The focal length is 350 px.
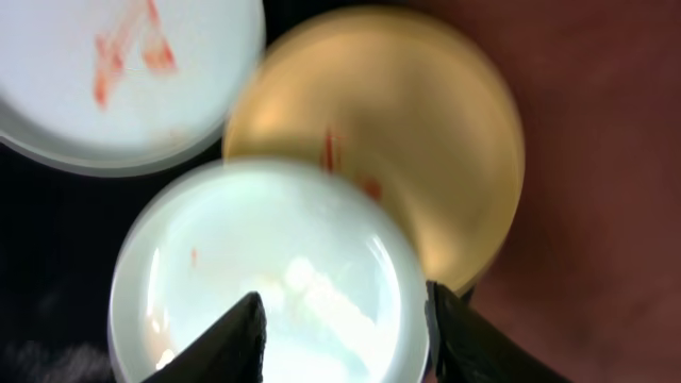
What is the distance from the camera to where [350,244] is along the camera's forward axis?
0.711 ft

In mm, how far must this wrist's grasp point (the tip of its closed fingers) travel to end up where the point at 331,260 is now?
124

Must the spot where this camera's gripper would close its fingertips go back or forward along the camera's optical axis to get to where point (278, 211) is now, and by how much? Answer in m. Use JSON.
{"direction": "forward", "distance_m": 0.120}

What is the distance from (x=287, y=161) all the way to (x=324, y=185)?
0.096ft

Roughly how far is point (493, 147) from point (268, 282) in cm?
16.9

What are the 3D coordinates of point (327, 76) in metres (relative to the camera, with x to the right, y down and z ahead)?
(-0.007, -0.076, 0.229)

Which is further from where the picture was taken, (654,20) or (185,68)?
(654,20)

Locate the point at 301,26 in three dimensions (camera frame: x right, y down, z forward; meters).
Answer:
(-0.025, -0.116, 0.243)

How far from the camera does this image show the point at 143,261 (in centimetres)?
21.3

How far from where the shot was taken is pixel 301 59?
0.22 meters

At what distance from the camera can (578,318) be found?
9.96 inches

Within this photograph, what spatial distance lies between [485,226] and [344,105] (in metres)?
0.12

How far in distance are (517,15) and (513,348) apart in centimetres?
28.4

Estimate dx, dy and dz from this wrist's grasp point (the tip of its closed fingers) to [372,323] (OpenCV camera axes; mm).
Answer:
(23, 50, 125)

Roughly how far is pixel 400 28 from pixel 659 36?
226 mm

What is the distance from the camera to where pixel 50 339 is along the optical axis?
0.702 ft

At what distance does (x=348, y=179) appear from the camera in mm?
231

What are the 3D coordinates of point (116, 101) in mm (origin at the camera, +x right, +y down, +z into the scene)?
(-145, -58, 225)

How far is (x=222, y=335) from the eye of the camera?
6.9 cm

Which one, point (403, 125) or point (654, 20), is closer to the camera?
point (403, 125)

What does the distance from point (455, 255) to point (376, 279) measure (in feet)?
0.18

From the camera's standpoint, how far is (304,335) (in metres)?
0.22

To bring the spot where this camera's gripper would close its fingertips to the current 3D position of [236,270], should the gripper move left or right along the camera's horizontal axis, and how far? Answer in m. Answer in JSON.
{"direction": "left", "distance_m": 0.063}

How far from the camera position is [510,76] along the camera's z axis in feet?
0.86

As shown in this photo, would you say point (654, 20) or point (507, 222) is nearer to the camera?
point (507, 222)
